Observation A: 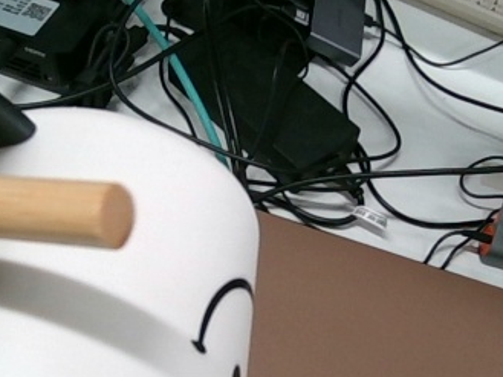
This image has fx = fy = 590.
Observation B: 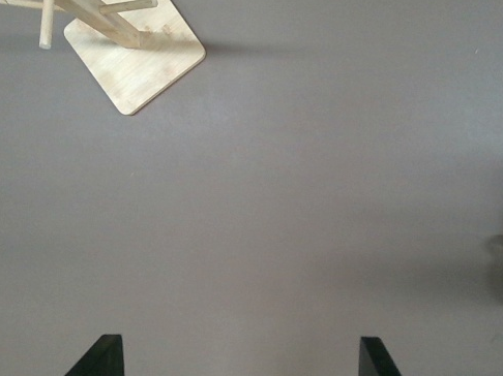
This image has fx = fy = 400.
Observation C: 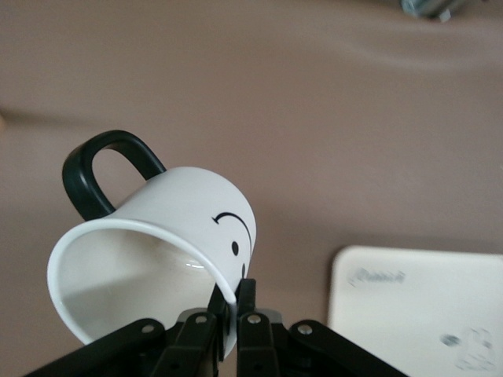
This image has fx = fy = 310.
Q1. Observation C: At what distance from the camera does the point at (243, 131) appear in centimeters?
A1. 45.4cm

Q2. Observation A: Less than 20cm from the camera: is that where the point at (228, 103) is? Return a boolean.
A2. false

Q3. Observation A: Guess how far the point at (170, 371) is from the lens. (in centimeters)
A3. 10.6cm

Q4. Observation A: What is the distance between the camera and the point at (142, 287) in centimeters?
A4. 11.0cm

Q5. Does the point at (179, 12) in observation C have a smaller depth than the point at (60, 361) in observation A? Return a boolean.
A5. false

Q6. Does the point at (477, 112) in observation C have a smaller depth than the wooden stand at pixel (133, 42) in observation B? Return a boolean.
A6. true

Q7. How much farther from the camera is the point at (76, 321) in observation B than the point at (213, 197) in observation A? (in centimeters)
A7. 53.7cm

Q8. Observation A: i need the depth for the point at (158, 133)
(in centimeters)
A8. 13.1cm

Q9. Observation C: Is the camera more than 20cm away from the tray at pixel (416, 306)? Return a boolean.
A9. true

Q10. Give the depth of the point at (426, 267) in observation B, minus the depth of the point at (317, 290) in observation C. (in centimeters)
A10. 14.6cm

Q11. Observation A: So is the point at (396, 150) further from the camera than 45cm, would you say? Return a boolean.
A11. true

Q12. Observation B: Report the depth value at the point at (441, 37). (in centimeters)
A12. 57.7cm

